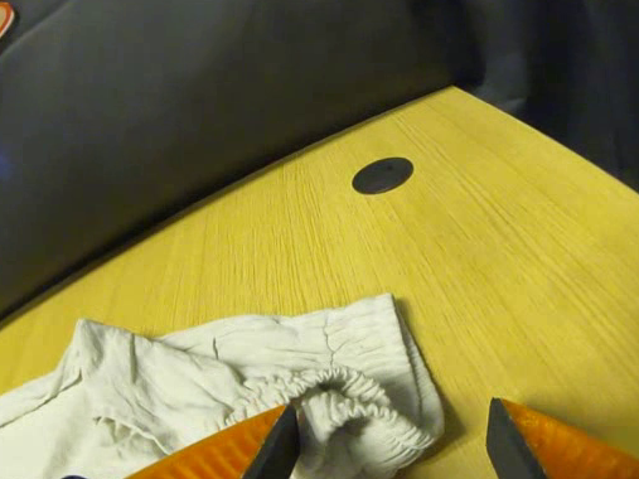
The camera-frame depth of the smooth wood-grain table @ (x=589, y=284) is 18.1 centimeters.
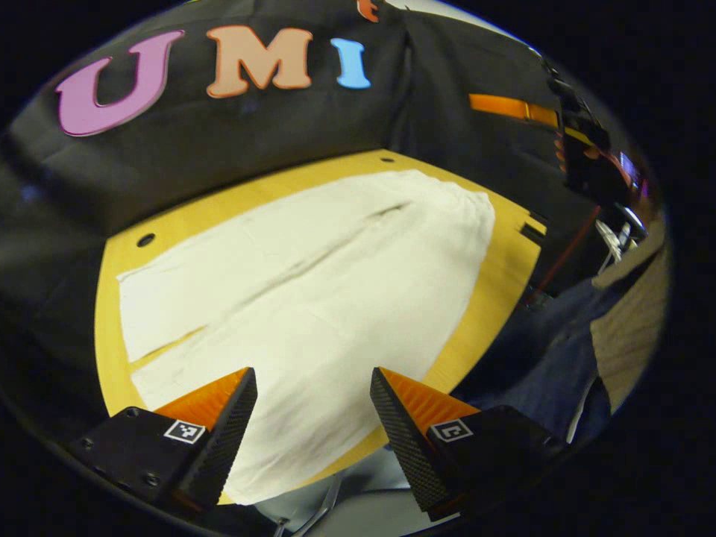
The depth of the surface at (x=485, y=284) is 33.6 centimeters.
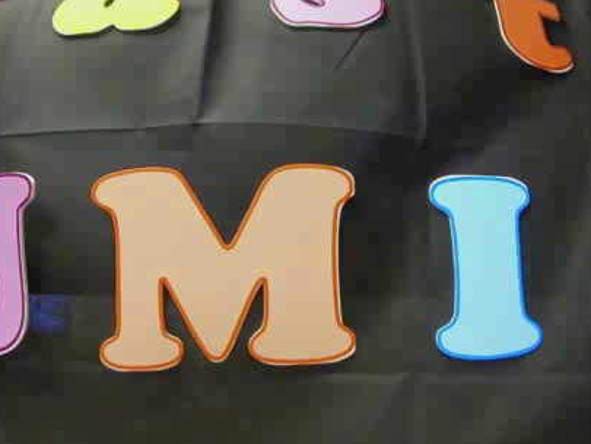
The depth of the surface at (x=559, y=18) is 74.3 centimeters.
